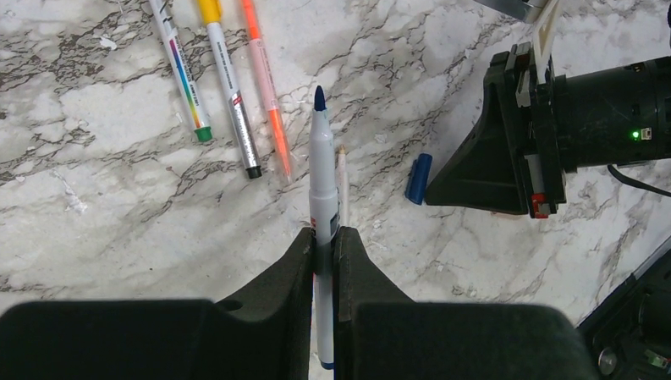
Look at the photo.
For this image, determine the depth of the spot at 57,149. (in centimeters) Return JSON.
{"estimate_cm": 21.3}
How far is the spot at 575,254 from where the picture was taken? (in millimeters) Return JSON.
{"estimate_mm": 383}
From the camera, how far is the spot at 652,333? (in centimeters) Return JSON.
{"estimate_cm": 39.7}
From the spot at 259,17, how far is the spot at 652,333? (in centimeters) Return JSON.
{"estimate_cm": 51.6}
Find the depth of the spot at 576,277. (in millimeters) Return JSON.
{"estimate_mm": 384}
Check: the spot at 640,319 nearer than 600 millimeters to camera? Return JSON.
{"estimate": true}
